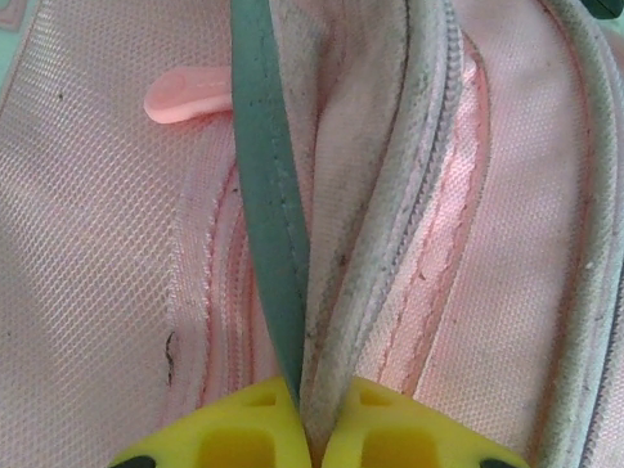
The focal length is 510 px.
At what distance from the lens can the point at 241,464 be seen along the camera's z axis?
2.92 inches

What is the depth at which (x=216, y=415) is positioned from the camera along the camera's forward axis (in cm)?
7.6

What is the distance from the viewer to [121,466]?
63mm

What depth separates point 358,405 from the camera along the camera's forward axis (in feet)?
0.261

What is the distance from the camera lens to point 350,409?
0.078 meters

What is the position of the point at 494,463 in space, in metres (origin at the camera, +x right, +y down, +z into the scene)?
(0.023, 0.029, 0.064)

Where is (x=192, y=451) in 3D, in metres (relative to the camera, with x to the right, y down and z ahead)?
(-0.016, 0.029, 0.067)

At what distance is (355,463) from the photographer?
2.55 inches

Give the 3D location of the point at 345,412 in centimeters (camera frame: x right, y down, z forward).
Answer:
(0.5, 2.7, 7.7)

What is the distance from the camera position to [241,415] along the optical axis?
2.99 inches

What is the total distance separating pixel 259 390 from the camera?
3.32 inches

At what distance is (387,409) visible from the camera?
0.255 feet
